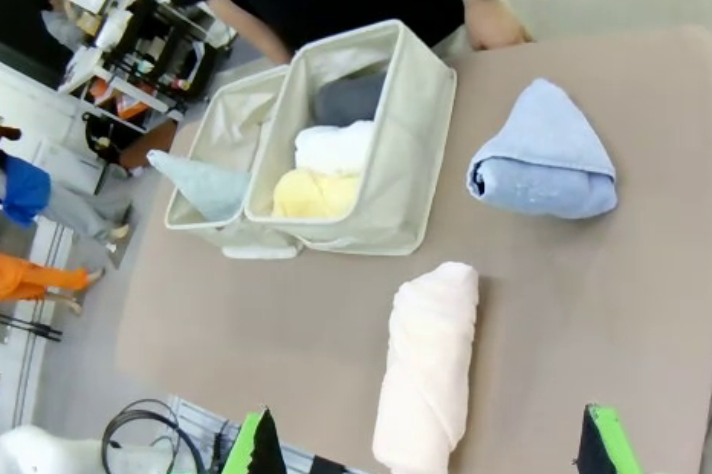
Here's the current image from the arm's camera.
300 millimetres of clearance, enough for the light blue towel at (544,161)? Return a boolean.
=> True
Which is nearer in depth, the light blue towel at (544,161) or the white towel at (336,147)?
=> Should be the light blue towel.
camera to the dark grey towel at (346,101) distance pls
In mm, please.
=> Close to 775 millimetres.
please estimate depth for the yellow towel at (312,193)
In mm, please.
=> About 748 millimetres from the camera.
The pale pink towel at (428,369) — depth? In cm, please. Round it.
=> The pale pink towel at (428,369) sits about 58 centimetres away.
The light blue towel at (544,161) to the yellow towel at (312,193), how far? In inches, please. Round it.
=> Around 14 inches, point to point.
